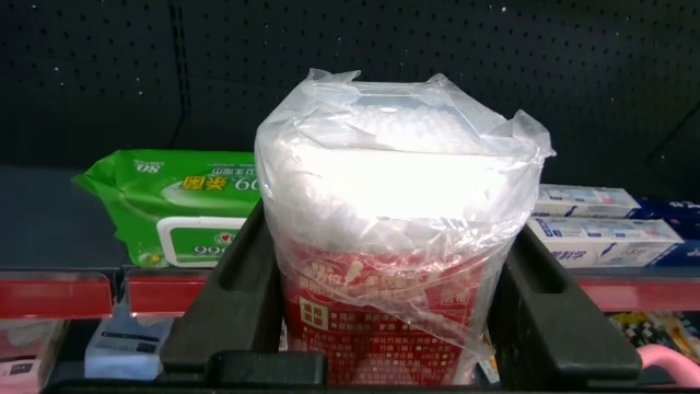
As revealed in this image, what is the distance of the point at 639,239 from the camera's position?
38.5cm

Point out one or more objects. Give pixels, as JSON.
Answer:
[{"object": "wrapped pack", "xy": [399, 164]}]

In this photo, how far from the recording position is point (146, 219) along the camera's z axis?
0.243 meters

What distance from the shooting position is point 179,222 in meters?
0.240

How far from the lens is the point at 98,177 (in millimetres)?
240

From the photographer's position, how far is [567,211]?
41.1 centimetres

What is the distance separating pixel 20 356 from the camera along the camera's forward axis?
574mm

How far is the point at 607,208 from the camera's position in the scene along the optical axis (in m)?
0.423

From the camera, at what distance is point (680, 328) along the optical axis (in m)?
0.892
